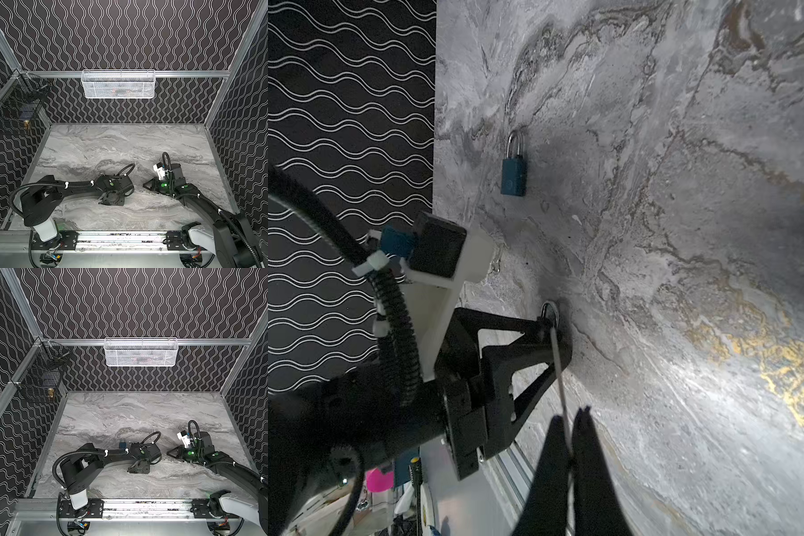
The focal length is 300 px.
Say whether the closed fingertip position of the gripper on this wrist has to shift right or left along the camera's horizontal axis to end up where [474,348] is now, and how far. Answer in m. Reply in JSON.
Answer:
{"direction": "left", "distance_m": 0.050}

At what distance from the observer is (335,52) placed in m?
0.605

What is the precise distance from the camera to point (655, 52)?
0.165 m

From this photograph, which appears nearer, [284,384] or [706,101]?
[706,101]

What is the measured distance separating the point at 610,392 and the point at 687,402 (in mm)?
63

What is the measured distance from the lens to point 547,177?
271mm

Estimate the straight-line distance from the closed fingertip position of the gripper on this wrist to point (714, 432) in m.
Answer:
0.097

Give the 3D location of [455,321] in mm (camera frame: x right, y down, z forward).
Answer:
(-60, 38, 241)

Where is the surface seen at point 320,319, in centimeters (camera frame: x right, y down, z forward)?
(-43.6, 9.8, 67.9)

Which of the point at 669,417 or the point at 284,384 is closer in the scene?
the point at 669,417

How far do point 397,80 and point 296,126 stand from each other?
203 millimetres

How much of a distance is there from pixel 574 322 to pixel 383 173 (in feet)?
1.992

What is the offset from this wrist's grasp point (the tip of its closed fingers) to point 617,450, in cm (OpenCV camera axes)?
(4.7, 6.9, 10.9)

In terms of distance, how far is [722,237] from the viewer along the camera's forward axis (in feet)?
0.442

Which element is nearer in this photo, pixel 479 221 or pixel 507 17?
pixel 507 17

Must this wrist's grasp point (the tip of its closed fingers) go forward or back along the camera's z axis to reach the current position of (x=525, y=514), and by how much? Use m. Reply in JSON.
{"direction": "back", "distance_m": 0.033}

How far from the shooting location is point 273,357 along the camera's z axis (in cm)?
65.3

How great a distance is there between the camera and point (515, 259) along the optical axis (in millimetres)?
334

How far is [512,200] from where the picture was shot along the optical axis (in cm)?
33.5

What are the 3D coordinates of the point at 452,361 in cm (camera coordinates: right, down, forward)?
(-5.1, 5.5, 19.9)

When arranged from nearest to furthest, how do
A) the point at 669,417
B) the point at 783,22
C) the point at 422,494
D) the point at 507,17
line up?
the point at 783,22 < the point at 669,417 < the point at 507,17 < the point at 422,494

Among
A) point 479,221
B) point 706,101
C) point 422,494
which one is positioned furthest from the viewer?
point 422,494

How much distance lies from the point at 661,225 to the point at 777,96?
0.246 feet

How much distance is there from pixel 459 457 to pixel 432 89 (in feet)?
2.366

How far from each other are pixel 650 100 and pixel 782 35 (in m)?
0.068

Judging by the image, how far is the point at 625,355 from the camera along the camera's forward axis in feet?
0.638

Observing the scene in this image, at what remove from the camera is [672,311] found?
0.161 m
